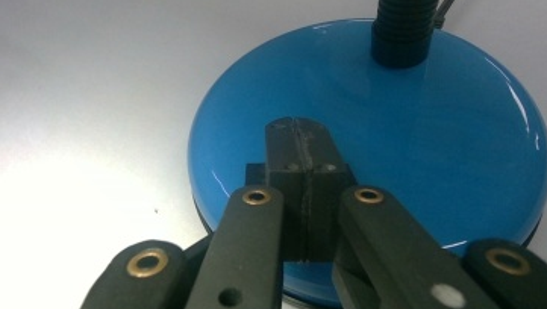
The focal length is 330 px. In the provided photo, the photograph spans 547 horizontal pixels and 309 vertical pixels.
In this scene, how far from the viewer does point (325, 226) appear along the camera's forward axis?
0.082 meters

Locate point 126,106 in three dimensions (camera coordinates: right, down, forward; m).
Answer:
(-0.086, -0.028, 0.190)

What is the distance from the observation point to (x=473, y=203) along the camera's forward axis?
103 millimetres

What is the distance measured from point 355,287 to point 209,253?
0.116 feet

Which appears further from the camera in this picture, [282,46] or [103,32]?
[103,32]

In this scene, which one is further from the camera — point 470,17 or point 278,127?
point 470,17

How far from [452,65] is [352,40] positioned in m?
0.045

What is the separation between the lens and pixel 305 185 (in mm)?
81

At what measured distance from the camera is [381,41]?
0.137 m

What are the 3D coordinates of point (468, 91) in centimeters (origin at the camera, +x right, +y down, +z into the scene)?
(7.5, -2.4, 12.7)

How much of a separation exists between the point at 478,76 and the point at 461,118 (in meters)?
0.024

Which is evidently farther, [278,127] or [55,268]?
[55,268]

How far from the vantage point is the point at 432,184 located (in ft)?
0.352

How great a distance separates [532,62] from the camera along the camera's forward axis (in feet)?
0.534

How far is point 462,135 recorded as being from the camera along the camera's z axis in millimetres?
116

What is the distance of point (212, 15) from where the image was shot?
23.4 cm

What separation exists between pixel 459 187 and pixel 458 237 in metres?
0.017
